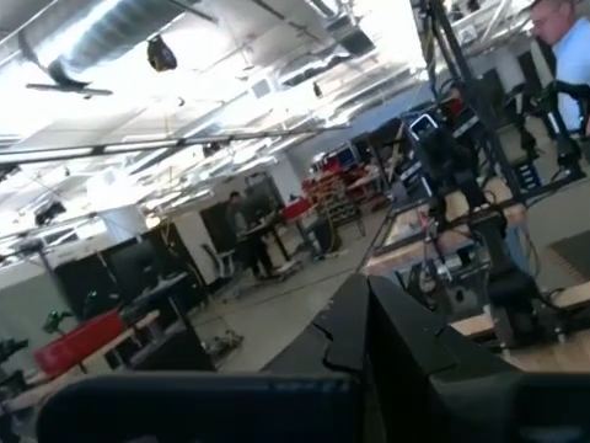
What distance separates the pale ceiling at (247, 74) from the camera, in feet? A rough figure will do. Number only. Answer "none" if you can't see it. Answer: 16
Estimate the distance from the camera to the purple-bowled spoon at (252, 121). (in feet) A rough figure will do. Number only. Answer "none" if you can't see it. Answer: none
What is the depth value of point (212, 311), in feet? A rough figure will do. Number only. Answer: 17
